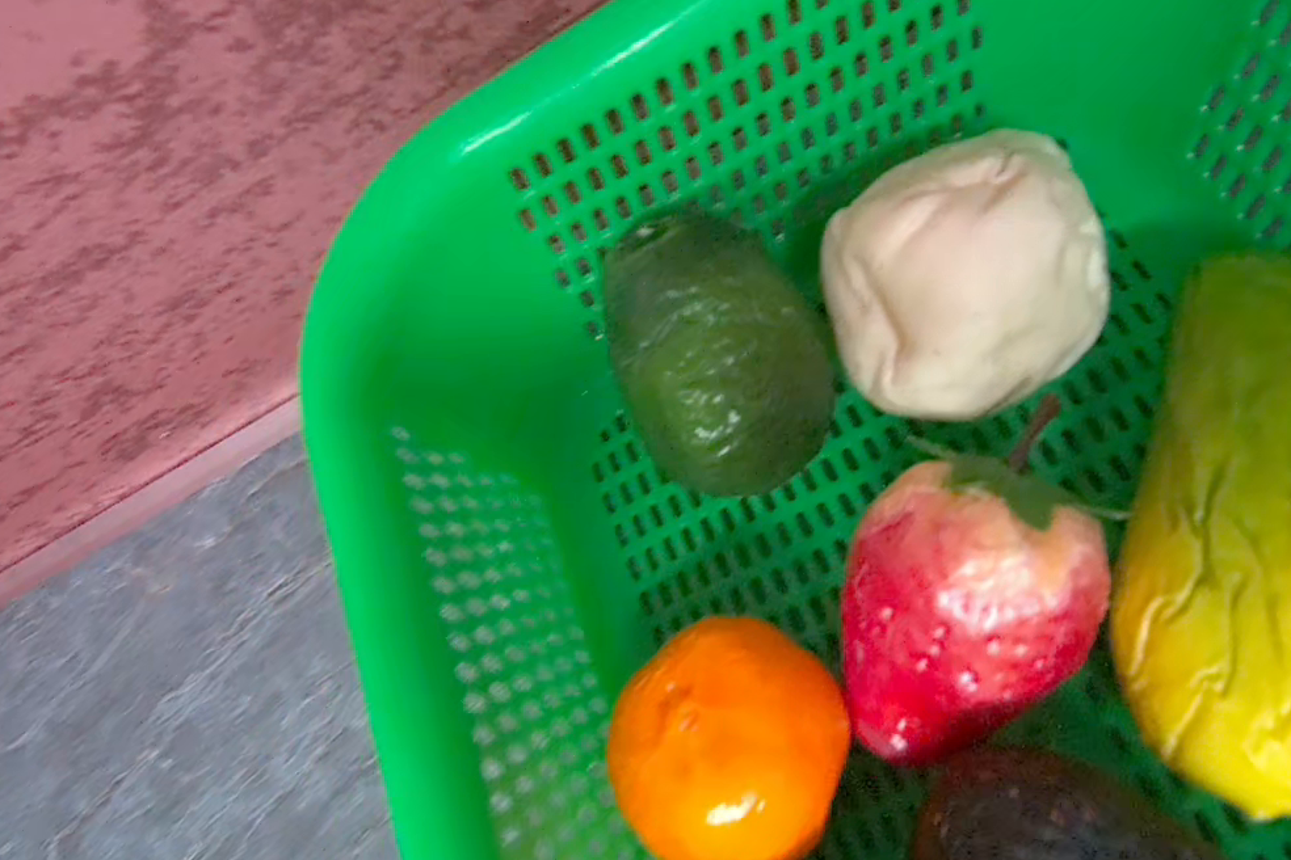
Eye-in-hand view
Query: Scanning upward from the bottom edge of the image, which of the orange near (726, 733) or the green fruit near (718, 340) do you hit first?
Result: The orange.
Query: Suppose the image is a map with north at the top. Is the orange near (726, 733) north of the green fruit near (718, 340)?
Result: No.
